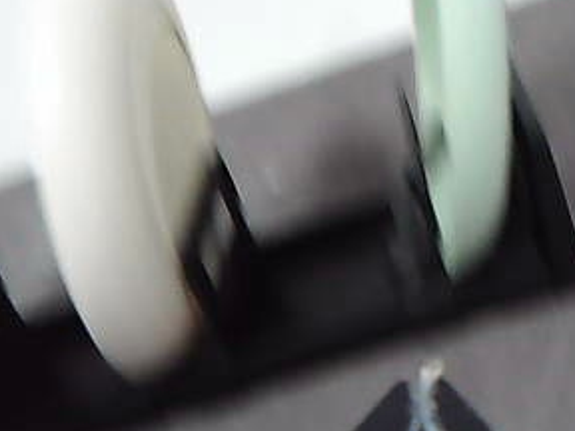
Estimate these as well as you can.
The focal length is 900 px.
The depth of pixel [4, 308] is 53.1 centimetres.
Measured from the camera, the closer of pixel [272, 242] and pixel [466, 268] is pixel [466, 268].
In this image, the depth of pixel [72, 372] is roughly 49.9 centimetres.
